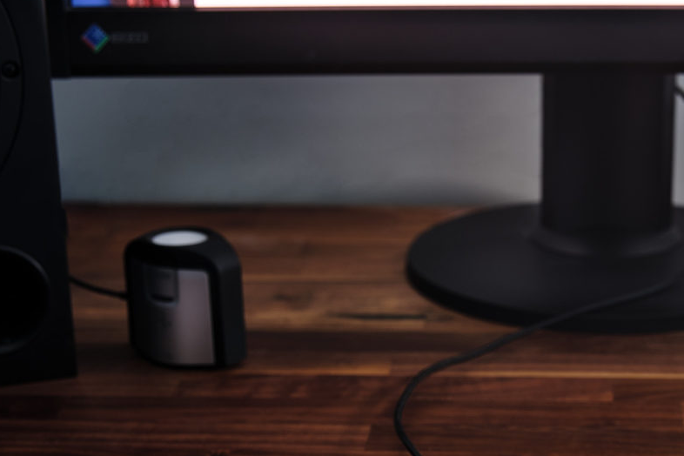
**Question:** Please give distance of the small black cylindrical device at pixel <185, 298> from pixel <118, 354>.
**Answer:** 66 mm

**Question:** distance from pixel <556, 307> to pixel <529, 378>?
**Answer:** 68 mm

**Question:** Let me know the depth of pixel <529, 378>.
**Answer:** 819 mm

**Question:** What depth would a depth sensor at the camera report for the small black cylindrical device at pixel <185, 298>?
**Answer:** 809 mm

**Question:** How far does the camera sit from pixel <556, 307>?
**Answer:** 873 mm

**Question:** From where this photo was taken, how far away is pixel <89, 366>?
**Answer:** 830 mm

